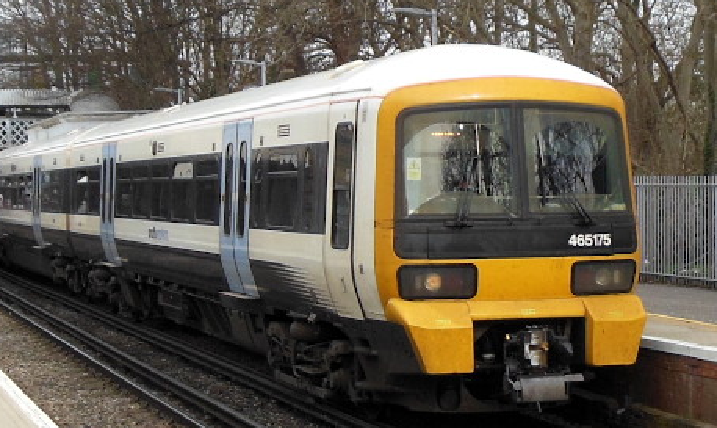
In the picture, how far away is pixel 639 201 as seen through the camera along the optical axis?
771 inches

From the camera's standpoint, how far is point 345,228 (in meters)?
9.10

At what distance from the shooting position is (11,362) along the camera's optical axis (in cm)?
1384

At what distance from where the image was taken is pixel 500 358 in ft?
28.8

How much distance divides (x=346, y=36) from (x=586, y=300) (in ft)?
63.5

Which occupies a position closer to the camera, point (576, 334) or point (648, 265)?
point (576, 334)

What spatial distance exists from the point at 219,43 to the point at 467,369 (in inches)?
1145

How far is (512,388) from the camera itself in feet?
28.1

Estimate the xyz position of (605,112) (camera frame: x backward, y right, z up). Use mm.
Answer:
(-9387, 1874, 777)

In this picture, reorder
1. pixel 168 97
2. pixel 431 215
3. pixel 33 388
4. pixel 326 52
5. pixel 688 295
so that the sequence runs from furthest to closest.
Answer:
pixel 168 97, pixel 326 52, pixel 688 295, pixel 33 388, pixel 431 215

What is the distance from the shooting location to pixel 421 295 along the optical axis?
852 cm

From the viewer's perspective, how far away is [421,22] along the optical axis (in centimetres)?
2558

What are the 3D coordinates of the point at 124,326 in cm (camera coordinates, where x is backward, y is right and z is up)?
(-1630, -320, -155)

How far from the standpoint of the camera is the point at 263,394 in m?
11.3

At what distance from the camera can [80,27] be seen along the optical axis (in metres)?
40.9

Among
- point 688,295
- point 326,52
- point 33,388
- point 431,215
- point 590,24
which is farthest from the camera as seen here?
point 326,52

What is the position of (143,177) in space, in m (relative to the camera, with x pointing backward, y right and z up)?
(-14.61, -2.64, 0.44)

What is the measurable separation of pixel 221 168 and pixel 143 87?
3044cm

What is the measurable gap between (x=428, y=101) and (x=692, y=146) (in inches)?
687

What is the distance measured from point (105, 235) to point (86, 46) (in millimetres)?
26702

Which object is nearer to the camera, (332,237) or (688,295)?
(332,237)

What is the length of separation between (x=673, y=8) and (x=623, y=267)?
2044 centimetres

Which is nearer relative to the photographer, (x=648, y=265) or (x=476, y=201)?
(x=476, y=201)
